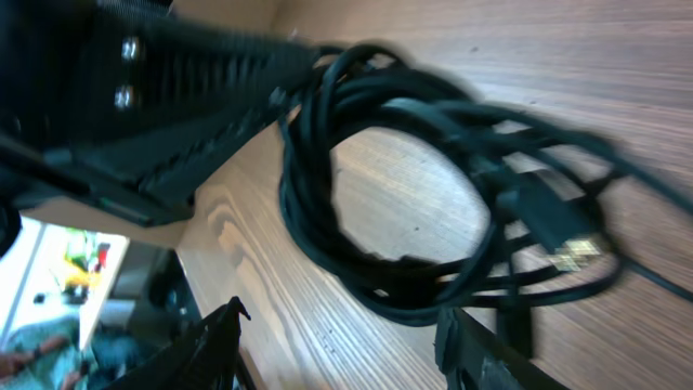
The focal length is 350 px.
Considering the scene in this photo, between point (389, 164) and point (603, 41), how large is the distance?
0.772 feet

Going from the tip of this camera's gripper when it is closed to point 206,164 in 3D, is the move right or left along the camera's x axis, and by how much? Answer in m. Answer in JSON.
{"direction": "left", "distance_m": 0.052}

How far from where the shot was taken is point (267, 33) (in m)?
0.840

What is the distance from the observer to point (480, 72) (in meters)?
0.375

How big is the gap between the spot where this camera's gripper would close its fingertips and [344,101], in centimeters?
7.4

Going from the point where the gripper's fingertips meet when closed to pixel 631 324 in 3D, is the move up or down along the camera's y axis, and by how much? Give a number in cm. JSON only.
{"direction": "down", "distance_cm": 5.3}

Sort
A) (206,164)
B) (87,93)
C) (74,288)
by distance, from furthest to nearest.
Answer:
(74,288), (206,164), (87,93)

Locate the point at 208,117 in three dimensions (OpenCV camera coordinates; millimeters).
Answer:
(-45, -25, 116)

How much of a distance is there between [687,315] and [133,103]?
318 mm

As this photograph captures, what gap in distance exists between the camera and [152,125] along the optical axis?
11.1 cm

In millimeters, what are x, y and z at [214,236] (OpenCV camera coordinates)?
(-277, 92, 759)

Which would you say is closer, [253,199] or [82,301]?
[253,199]

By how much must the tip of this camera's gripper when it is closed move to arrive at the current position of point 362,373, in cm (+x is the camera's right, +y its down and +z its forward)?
(2.1, 16.2, 29.0)

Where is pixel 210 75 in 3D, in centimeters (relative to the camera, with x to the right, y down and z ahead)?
(-4.6, -4.2, 12.2)

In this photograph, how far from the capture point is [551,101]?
1.021 ft

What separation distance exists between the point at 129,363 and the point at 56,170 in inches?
100.93

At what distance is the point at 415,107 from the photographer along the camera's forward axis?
0.117m

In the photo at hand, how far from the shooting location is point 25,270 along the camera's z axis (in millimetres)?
2085

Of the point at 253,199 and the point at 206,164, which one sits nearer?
the point at 206,164

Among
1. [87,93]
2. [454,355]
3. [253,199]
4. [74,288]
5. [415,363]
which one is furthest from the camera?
[74,288]

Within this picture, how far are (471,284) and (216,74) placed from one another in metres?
0.117

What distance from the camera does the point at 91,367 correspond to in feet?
6.566

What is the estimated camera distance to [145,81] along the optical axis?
0.118 metres

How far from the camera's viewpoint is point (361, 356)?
0.392 metres

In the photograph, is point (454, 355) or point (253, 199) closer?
point (454, 355)

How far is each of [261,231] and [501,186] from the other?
1.808 feet

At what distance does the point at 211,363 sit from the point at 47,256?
269.9 cm
